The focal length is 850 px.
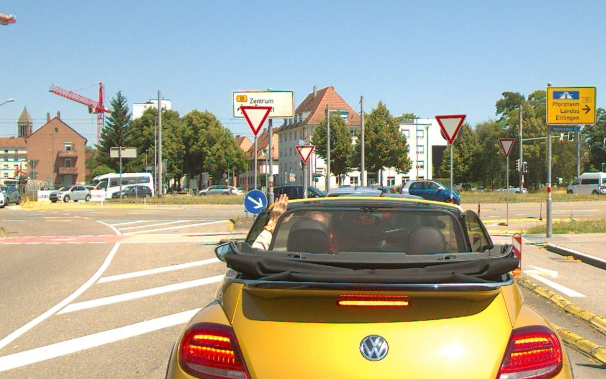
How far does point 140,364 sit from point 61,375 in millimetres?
633

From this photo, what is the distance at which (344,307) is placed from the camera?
343 cm

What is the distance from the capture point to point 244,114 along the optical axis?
70.3 ft

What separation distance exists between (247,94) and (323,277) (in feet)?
72.9

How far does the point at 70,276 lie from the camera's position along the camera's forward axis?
621 inches

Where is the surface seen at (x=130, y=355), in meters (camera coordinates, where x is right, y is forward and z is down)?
(-1.56, 7.88, 1.44)

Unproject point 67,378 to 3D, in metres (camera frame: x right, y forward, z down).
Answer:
(-1.90, 7.05, 1.45)

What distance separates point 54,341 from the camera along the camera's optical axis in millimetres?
8822

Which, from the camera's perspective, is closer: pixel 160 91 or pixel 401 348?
pixel 401 348

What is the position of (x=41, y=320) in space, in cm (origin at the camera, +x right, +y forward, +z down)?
(-308, 1034, 147)

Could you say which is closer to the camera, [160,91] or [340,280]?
[340,280]

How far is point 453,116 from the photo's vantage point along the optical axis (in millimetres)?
21280

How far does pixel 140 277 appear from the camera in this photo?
49.2ft

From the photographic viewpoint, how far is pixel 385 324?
339 cm

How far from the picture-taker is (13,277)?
15.9 metres

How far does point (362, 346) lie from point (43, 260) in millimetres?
17295

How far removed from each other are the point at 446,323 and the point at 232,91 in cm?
2235

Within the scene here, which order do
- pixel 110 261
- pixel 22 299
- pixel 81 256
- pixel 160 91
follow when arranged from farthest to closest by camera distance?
pixel 160 91
pixel 81 256
pixel 110 261
pixel 22 299

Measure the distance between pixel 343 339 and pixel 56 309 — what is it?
8632 millimetres

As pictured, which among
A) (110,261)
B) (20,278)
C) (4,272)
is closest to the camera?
(20,278)

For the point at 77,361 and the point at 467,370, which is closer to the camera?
the point at 467,370

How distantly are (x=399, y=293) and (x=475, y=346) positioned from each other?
0.36m

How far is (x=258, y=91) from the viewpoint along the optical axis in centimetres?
2558
